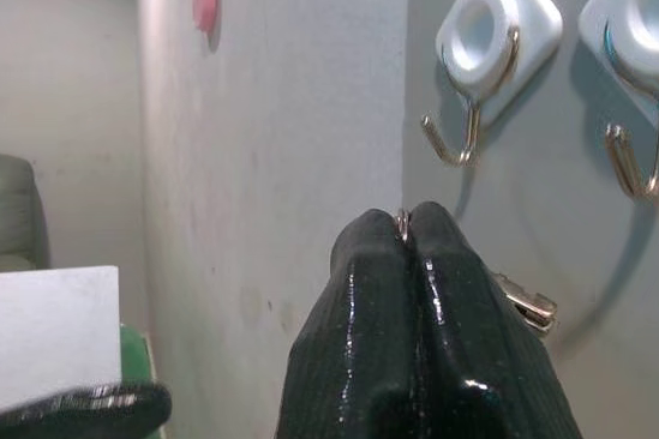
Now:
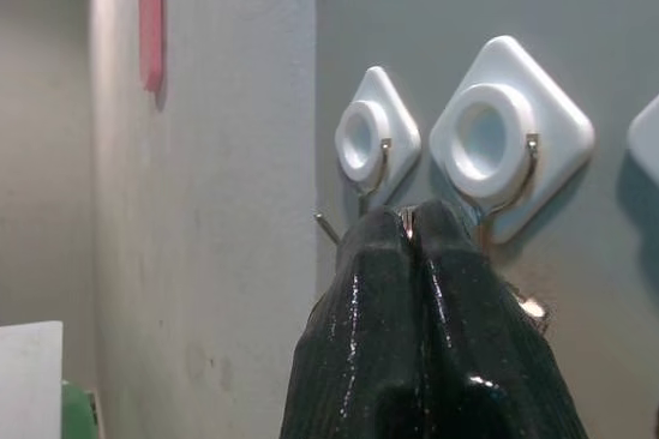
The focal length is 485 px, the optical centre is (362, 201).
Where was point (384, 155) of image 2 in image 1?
[513, 46]
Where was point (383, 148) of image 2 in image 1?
[512, 37]
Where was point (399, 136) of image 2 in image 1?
[532, 21]
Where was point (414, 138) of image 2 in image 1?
[554, 21]
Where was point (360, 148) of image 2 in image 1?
[474, 45]
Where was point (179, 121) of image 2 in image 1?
[235, 58]
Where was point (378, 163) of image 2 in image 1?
[502, 58]
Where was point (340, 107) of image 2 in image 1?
[442, 5]
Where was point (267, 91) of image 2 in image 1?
[342, 6]
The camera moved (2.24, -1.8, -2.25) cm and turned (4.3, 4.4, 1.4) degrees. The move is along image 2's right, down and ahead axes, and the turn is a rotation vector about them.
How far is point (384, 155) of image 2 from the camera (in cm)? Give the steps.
In image 1: (513, 46)
Lens distortion: small
Corrected for the turn = (513, 46) rotated by (-4.3, -4.4, -1.4) degrees = (467, 85)
Shift in x = 467 - 384 = 83 px
Pixels from centre = 467 - 362 = 105 px
Depth = (focal length * move right - pixels from centre * move ahead) / shift = (485 * 2.24 - 105 * (-2.25)) / 83 = (1086.4 - (-236.25)) / 83 = 1322.65 / 83 = 15.9 cm
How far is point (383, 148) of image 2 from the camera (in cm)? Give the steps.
In image 1: (512, 37)
Lens distortion: small
Corrected for the turn = (512, 37) rotated by (-4.3, -4.4, -1.4) degrees = (466, 76)
Shift in x = 466 - 383 = 83 px
Pixels from centre = 466 - 362 = 104 px
Depth = (focal length * move right - pixels from centre * move ahead) / shift = (485 * 2.24 - 104 * (-2.25)) / 83 = (1086.4 - (-234)) / 83 = 1320.4 / 83 = 15.9 cm
